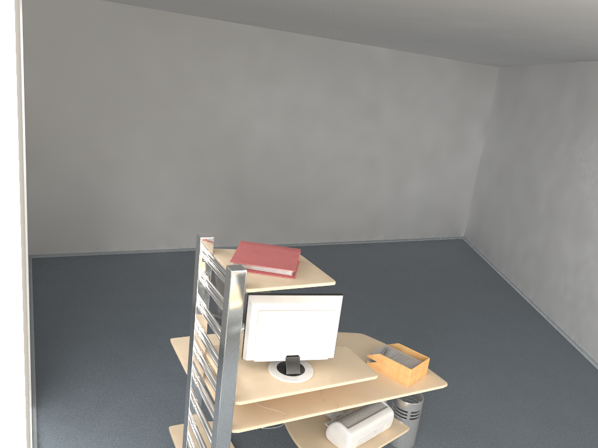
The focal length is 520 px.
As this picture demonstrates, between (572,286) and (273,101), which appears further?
(273,101)

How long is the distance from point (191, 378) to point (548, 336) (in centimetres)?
444

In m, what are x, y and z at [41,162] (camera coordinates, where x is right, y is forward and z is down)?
(-2.95, 5.93, -0.71)

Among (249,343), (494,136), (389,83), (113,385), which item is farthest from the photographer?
(494,136)

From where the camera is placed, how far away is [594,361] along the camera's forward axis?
521 centimetres

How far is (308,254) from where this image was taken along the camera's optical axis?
748 centimetres

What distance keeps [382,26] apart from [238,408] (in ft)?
12.7

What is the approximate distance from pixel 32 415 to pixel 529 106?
7.02 metres

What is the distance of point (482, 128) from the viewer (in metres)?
8.83

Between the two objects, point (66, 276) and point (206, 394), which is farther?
point (66, 276)

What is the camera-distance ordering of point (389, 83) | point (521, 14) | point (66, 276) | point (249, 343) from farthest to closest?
1. point (389, 83)
2. point (66, 276)
3. point (521, 14)
4. point (249, 343)

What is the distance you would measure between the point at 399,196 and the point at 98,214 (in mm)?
4614

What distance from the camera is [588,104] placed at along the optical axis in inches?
231

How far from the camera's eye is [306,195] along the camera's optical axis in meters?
7.66

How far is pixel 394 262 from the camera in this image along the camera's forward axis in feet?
24.9

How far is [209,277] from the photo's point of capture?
2736mm

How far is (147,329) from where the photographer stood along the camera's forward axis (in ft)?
15.8

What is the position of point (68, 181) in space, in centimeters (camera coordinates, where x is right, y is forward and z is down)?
(-273, 612, -50)

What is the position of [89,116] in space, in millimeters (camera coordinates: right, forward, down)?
(-2440, 6019, -1245)

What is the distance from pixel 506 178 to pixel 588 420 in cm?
434

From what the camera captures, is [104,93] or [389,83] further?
[389,83]

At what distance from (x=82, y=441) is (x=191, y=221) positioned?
3.90 metres

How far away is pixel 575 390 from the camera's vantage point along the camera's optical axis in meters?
4.68
